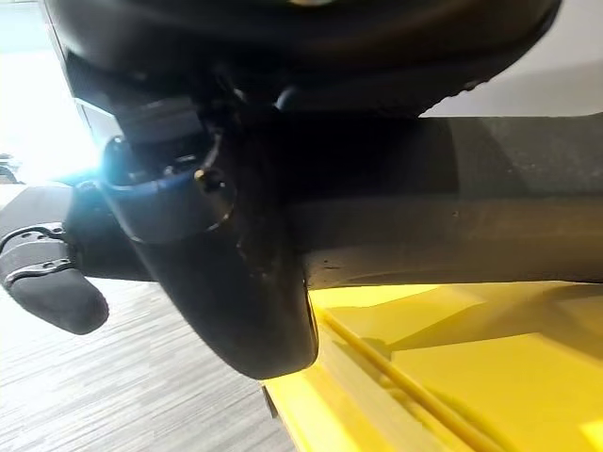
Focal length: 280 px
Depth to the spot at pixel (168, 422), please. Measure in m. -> 0.865 metres
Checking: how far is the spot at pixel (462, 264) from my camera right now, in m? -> 0.100 metres
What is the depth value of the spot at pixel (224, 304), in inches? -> 2.7 inches
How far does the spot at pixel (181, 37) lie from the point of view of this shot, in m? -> 0.049 metres
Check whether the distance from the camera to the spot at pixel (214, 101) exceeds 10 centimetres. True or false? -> false
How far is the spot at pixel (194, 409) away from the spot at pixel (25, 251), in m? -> 0.962 metres
